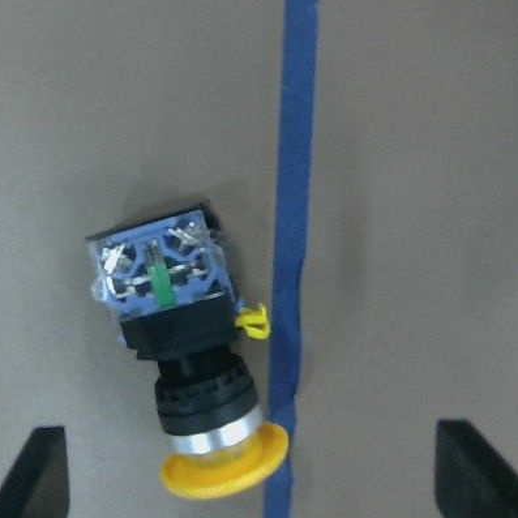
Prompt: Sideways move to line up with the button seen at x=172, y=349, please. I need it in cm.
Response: 2.0 centimetres to the left.

